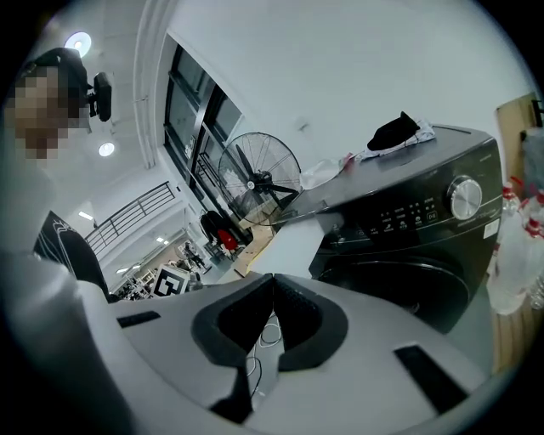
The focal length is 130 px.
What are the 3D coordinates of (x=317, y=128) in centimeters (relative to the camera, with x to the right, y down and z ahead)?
(31.7, -61.4, 81.8)

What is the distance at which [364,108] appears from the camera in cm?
56.7

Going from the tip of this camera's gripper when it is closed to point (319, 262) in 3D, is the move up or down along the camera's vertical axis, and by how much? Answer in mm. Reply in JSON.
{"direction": "down", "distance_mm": 102}

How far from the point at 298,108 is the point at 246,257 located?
155.6 centimetres

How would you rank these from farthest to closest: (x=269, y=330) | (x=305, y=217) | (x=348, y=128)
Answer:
(x=269, y=330)
(x=348, y=128)
(x=305, y=217)

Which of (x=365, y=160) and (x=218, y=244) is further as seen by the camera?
(x=218, y=244)

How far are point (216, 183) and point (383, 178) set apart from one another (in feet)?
9.842

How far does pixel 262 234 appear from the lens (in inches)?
65.70

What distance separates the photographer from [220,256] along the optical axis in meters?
4.011

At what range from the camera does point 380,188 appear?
0.587 ft

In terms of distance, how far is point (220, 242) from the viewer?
3.279 metres

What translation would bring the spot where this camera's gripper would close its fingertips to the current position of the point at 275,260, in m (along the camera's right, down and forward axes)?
(0.011, 0.065, 0.199)

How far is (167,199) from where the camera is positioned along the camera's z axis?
426.5 cm

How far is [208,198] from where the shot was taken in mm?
3314

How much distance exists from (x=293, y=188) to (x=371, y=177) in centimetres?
72.2

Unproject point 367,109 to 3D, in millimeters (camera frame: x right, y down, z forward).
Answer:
(579, -641, 558)

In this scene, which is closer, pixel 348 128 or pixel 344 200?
pixel 344 200

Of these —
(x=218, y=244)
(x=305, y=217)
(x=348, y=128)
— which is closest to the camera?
(x=305, y=217)

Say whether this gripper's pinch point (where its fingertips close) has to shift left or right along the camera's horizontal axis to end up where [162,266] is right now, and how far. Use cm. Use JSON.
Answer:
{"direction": "left", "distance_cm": 20.3}

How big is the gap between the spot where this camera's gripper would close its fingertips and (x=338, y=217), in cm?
21.1

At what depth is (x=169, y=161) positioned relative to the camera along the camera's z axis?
3.647 meters

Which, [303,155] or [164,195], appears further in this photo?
[164,195]

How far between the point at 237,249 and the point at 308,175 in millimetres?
3325

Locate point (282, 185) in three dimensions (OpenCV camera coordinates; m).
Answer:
(0.068, -0.215, 1.009)

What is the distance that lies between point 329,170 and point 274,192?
0.718 meters

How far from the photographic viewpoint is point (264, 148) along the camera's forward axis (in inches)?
35.22

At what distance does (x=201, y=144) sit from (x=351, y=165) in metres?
2.815
